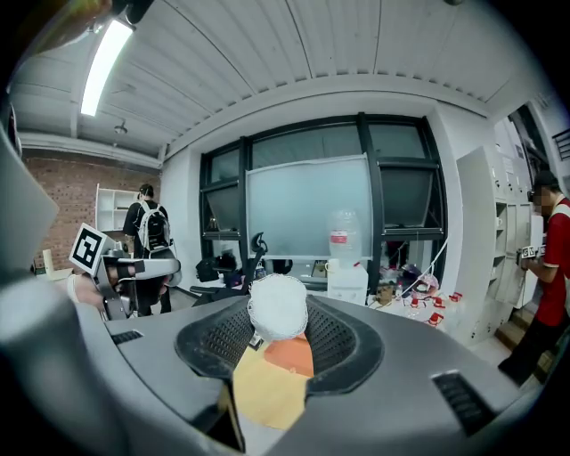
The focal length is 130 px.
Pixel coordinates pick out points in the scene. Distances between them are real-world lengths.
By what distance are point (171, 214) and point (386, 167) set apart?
3.354 m

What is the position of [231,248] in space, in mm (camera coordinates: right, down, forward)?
(-878, 325, 2165)

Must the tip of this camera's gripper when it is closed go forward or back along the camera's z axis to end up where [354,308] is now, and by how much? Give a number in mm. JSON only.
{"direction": "back", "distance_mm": 28}

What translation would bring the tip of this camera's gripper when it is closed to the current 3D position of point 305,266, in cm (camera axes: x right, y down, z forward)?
(29.9, 44.9, 166.2)

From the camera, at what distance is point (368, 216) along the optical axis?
1396 millimetres

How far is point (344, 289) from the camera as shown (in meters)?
0.919

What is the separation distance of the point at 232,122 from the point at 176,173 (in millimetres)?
1393

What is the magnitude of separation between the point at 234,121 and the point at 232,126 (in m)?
0.084

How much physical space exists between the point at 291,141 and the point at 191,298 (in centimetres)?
300.2

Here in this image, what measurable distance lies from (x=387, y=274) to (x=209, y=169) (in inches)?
136.40

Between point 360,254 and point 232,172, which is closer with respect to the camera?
point 360,254

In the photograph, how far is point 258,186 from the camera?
1.806 m

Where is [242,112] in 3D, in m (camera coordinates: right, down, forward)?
(-0.529, -1.523, 1.388)

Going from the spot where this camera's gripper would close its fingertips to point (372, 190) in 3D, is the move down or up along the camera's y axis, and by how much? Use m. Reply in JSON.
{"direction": "up", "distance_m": 0.483}

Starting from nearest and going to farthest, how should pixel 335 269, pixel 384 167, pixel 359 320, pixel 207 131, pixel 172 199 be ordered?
1. pixel 359 320
2. pixel 335 269
3. pixel 384 167
4. pixel 207 131
5. pixel 172 199

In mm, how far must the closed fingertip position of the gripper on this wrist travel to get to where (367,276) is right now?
1028

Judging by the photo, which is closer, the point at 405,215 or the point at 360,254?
the point at 360,254

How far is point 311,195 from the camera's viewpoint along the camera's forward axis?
1591 millimetres

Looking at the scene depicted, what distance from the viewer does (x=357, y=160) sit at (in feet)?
4.543

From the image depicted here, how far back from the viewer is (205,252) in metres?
2.191

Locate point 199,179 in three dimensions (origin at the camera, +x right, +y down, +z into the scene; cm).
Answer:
(-148.6, -88.5, 207.0)

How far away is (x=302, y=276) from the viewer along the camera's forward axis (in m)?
1.798

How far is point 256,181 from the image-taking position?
181.4 cm

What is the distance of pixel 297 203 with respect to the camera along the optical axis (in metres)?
1.651

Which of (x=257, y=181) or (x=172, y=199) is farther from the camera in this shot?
(x=172, y=199)

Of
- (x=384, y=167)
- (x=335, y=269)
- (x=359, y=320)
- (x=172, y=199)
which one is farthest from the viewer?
(x=172, y=199)

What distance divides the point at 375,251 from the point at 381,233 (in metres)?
0.205
